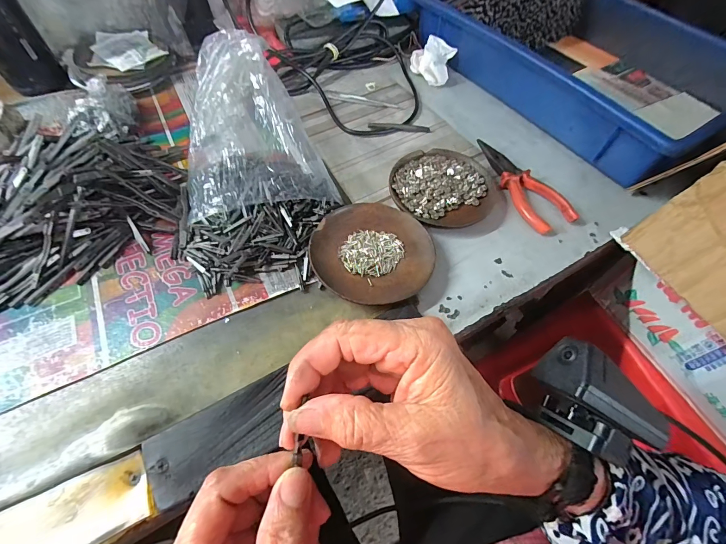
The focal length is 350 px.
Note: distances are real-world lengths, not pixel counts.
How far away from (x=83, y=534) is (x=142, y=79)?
1.665 feet

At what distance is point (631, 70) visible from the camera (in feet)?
1.831

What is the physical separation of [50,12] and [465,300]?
0.651 metres

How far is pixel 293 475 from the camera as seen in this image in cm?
16.3

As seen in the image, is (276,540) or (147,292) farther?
(147,292)

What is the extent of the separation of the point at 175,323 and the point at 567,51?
705 mm

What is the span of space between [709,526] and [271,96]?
1.560ft

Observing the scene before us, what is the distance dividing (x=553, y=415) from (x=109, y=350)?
0.322 m

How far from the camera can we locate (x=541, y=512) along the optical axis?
17.7 cm

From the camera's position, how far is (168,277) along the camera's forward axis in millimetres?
325

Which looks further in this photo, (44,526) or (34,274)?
(34,274)

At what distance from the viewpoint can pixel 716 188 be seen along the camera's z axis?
30.4cm

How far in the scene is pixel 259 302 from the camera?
12.34 inches

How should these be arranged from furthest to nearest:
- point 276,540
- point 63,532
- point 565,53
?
point 565,53
point 63,532
point 276,540

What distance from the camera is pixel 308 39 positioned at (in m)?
0.522

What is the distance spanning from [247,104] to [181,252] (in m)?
0.167

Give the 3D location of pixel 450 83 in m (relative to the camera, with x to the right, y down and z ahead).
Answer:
(0.129, -0.279, 0.520)

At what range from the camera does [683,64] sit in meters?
0.515

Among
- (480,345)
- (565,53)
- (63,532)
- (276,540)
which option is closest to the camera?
(276,540)

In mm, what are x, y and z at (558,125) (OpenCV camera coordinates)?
(249, -187, 449)

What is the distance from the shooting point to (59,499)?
0.227 meters

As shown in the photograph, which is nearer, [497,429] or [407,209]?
[497,429]

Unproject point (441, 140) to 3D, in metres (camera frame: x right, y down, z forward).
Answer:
(0.101, -0.170, 0.455)
